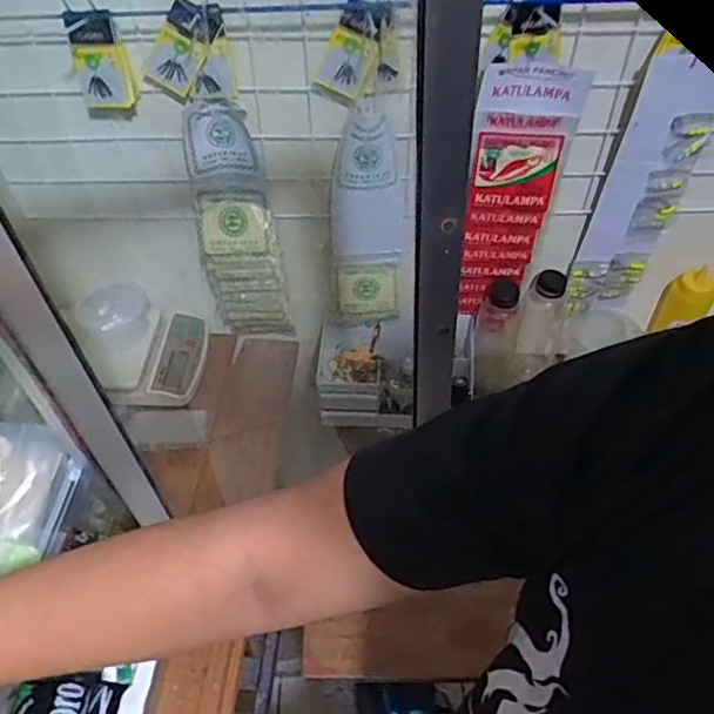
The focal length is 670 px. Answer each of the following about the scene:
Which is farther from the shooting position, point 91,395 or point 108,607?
point 91,395

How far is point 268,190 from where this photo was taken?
839 mm

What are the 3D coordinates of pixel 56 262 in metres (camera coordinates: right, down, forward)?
(-0.411, -0.130, 0.912)

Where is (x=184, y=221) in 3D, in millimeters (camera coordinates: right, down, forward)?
(-229, -180, 886)

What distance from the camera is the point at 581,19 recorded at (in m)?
0.64

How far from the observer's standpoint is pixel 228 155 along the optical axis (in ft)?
2.62

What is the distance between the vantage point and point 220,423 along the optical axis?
3.057ft

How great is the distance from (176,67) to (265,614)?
58.8 centimetres

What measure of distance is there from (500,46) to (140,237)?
0.52 m

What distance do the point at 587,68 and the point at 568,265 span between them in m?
0.29

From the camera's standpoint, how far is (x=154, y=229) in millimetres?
896

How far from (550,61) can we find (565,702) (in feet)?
1.96

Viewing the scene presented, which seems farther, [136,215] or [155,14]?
[136,215]

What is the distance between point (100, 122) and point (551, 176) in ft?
1.73

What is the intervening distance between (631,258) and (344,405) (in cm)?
43.5

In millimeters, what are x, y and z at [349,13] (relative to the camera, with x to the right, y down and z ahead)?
(-8, -341, 660)

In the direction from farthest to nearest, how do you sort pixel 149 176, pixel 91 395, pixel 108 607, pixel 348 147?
pixel 149 176, pixel 348 147, pixel 91 395, pixel 108 607

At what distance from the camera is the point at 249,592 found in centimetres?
36.3

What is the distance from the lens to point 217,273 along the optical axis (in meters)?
0.89

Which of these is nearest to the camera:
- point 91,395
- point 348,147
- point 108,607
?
point 108,607

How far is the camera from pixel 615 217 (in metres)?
0.81

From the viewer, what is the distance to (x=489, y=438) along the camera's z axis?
0.34 meters

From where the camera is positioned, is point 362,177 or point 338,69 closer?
point 338,69
